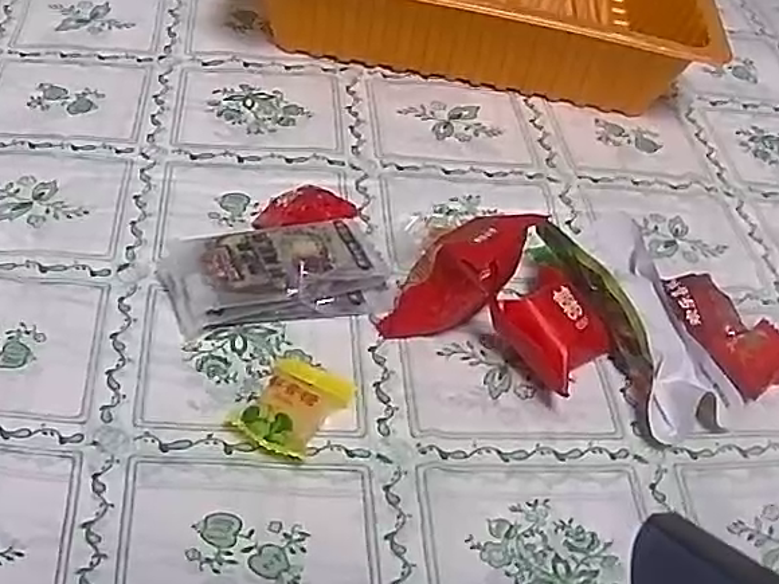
- What would you say the width of the red sweet at (468, 261) is? I need it in meters.
- 0.032 m.
- How much distance separates the camera from the red sweet at (468, 261)? I need it in meters.
- 0.370 m.
